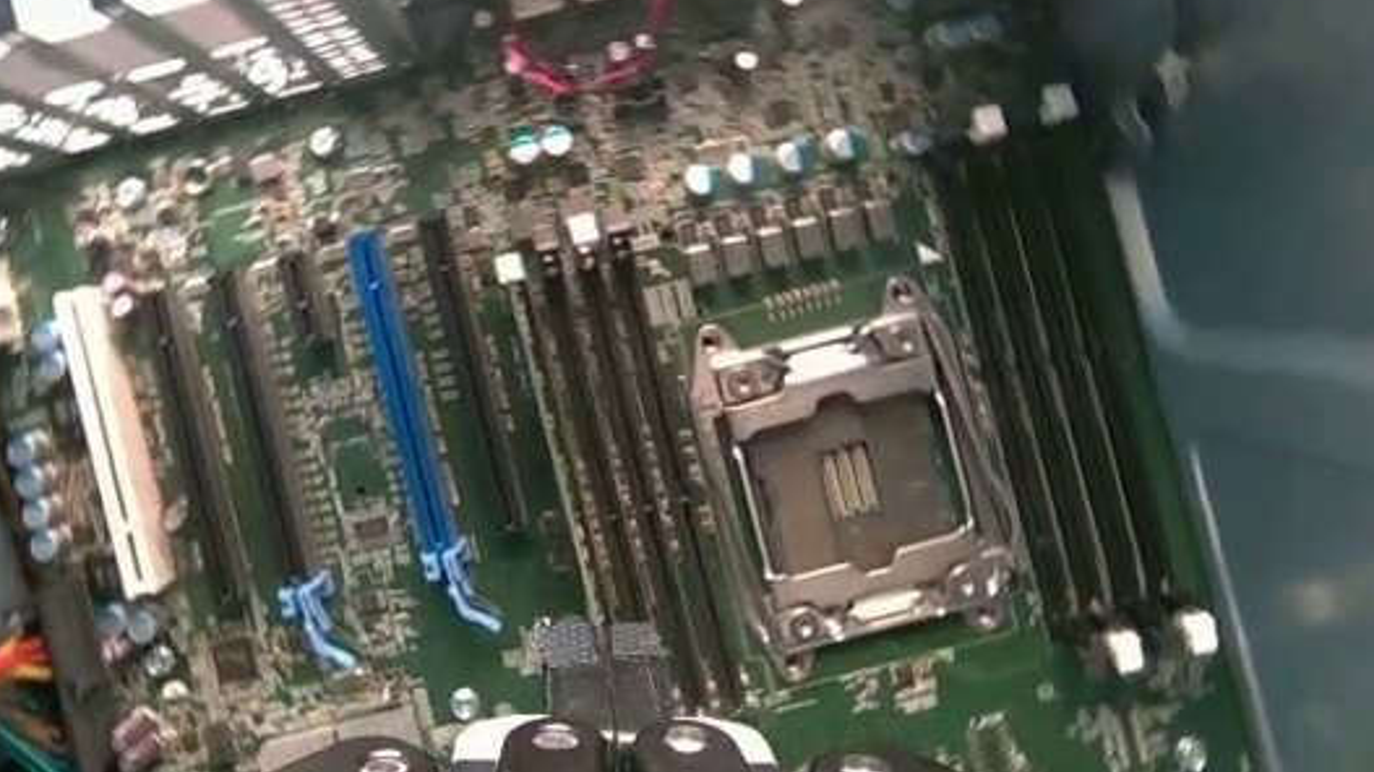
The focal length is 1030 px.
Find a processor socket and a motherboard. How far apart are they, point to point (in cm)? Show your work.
Processor socket: pixel (851, 504), depth ≈ 29.2 cm
Motherboard: pixel (444, 387), depth ≈ 29.8 cm
Difference across the image ≈ 12.1 cm
Depth difference = 29.8 − 29.2 = 0.6 cm
Distance = √(difference across the image² + depth difference²) = √(12.1² + 0.6²) = 12.1 cm
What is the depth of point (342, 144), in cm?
30.1
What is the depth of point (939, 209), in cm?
29.6
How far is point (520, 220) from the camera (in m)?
0.294
